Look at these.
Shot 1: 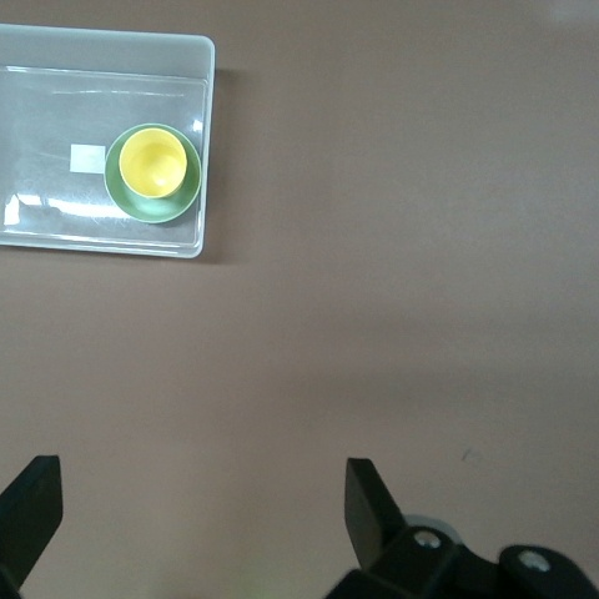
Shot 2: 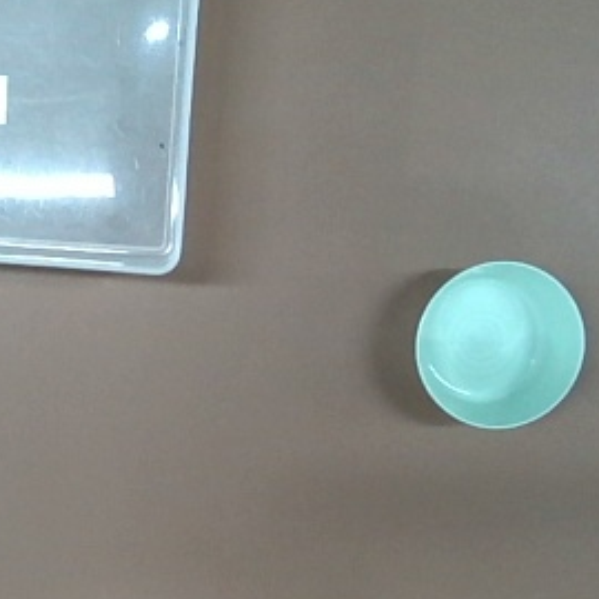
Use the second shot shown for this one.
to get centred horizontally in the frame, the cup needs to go left.
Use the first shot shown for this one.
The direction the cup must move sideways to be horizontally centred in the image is right.
